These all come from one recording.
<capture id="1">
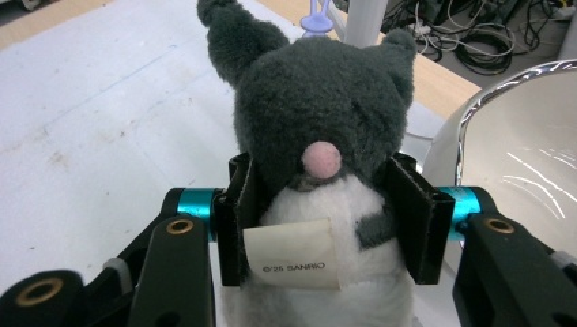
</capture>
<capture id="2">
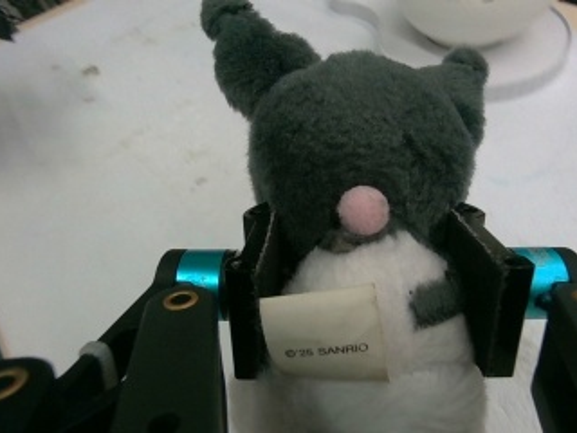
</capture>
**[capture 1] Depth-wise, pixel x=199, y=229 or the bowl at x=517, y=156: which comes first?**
Pixel x=199, y=229

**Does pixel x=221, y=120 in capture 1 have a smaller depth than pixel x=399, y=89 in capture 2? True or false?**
False

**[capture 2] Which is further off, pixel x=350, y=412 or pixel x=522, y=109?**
Pixel x=522, y=109

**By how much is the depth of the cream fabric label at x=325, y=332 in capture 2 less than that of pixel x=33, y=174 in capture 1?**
16.9 centimeters

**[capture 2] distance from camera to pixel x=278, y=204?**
8.6 centimeters

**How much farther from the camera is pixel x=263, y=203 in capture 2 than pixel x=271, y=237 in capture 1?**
2.3 centimeters

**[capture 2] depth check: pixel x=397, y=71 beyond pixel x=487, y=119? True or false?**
False

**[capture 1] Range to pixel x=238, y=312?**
8.2 centimeters

